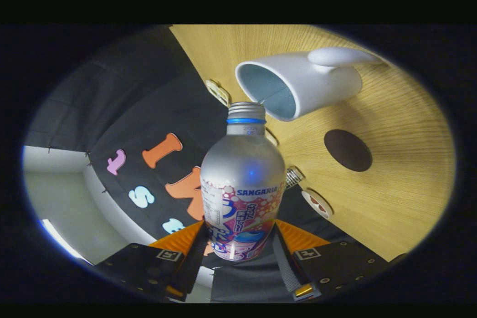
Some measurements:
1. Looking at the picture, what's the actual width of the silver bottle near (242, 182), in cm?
~5.9cm
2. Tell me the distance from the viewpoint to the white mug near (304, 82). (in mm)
~67mm
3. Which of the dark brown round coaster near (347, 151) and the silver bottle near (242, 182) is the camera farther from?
the dark brown round coaster
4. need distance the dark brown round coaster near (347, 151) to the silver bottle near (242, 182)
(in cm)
~20.7cm
